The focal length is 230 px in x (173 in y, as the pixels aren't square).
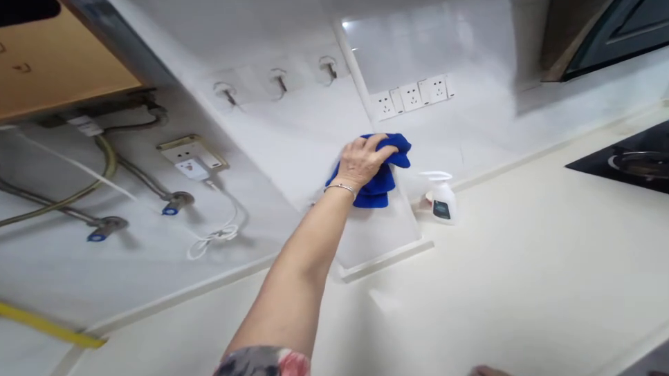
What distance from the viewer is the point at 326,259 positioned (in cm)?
31.3

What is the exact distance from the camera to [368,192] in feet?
1.544

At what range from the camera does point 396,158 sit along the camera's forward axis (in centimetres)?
43.2

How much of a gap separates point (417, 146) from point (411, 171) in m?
0.112

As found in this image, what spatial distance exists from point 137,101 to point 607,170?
1.411m

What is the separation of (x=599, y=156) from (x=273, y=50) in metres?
1.178

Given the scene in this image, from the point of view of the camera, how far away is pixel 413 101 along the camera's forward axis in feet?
1.884

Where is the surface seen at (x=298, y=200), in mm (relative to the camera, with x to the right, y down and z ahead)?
(-69, 32, 481)

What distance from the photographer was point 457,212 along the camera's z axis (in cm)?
68.4

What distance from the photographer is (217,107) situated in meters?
0.342

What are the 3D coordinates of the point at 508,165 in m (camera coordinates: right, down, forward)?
(0.682, -0.110, 0.793)

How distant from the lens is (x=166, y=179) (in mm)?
606

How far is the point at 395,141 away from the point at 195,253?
0.666m

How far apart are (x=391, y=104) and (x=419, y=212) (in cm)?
51.9

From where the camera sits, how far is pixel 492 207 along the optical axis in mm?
678

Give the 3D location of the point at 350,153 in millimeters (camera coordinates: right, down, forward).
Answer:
(31, -81, 401)

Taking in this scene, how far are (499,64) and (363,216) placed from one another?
0.696 meters

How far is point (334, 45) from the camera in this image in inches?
12.19
